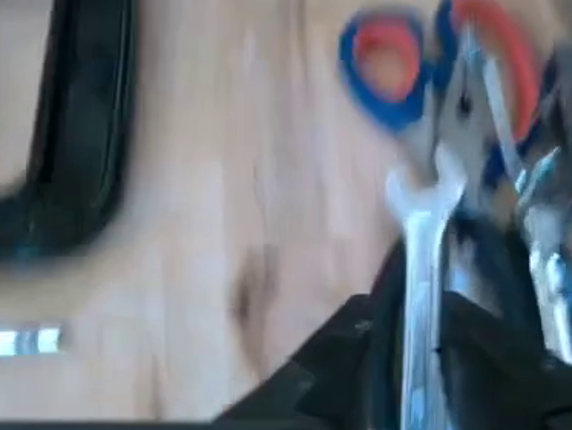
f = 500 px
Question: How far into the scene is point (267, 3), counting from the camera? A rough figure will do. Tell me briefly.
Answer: About 223 millimeters.

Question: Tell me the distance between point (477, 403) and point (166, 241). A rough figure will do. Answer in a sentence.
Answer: I'd say 130 millimeters.

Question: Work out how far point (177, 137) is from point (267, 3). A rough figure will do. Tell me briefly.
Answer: ~75 millimeters

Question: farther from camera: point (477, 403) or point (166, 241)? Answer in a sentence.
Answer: It would be point (166, 241).

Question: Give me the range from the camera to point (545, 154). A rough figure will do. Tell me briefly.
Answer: About 171 millimeters from the camera.

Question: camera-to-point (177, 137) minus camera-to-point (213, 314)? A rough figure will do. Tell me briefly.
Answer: Close to 26 millimeters.

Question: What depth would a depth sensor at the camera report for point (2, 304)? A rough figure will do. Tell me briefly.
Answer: 174 millimeters.

